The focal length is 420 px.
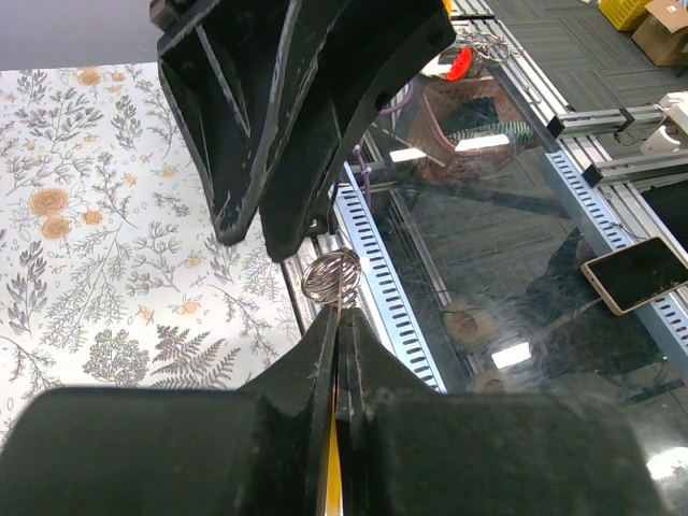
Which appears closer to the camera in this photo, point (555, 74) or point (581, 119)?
point (581, 119)

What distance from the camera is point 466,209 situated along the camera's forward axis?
0.598m

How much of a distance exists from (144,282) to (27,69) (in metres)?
0.395

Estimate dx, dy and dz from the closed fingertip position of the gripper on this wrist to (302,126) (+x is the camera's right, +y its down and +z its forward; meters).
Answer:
(-0.015, -0.076, 0.025)

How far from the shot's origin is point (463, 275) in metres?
0.538

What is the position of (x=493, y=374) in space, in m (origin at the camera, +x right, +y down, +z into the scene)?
(0.168, 0.126, 0.476)

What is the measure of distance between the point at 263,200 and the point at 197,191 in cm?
39.2

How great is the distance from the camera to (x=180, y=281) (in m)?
0.466

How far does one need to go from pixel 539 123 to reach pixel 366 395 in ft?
2.589

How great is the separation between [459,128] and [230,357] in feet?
1.674

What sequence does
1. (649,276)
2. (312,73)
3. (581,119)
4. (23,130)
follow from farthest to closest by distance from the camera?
(581,119), (649,276), (23,130), (312,73)

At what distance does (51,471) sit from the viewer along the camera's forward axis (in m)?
0.030

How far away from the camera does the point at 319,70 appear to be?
17.8 cm

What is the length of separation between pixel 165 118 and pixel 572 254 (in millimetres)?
607

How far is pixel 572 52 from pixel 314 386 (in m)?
3.272

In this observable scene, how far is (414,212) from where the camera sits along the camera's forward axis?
576mm

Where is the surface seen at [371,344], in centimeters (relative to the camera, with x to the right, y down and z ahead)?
(0.6, 2.0, 10.5)

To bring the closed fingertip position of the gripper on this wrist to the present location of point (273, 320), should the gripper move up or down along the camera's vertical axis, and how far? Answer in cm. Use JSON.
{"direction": "down", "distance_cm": 4.4}

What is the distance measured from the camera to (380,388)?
0.253 feet

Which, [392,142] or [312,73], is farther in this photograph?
[392,142]

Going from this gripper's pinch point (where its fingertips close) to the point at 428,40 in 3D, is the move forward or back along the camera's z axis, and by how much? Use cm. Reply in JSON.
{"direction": "forward", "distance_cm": 2.0}

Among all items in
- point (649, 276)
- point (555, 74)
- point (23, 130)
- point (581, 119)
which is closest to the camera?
point (23, 130)

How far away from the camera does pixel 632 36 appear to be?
2841mm

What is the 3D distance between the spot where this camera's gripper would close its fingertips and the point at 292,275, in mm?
349

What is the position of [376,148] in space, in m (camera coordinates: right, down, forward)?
(0.045, -0.172, 0.624)

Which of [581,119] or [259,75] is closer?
[259,75]

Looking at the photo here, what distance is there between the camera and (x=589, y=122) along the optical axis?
72.6cm
